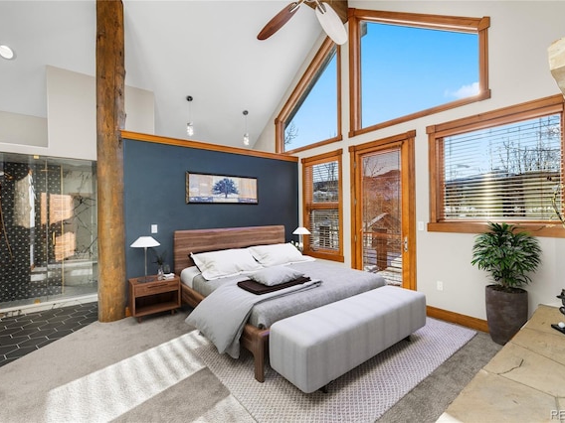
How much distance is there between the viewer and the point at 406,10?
3.68 m

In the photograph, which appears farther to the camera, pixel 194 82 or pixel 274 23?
pixel 194 82

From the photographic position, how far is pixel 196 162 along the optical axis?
4.32m

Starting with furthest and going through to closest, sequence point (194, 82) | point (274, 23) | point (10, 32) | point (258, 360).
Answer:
point (194, 82) → point (10, 32) → point (274, 23) → point (258, 360)

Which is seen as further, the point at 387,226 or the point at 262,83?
the point at 262,83

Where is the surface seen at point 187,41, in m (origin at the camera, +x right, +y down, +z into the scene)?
(-1.47, -2.67, 4.37)

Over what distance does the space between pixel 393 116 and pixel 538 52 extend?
1.61m

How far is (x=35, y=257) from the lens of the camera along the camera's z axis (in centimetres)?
417

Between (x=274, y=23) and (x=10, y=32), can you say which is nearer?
(x=274, y=23)

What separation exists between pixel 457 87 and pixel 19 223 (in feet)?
20.1

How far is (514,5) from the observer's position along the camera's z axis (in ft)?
8.82

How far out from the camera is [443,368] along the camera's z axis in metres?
2.29

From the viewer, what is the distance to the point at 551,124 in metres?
2.55

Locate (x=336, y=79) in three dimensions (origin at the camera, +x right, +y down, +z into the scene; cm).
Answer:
(97, -233, 479)

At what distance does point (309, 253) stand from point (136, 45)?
4.40 m

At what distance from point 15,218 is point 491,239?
598 cm

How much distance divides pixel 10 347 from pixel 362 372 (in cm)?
355

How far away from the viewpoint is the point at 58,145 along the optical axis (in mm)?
4166

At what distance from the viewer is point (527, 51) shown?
2.63 metres

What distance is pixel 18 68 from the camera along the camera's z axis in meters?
4.02

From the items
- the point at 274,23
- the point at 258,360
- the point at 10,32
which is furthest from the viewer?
the point at 10,32

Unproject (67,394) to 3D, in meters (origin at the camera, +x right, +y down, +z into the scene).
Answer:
(-1.62, 1.39, 2.17)

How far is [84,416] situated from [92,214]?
3.34 m
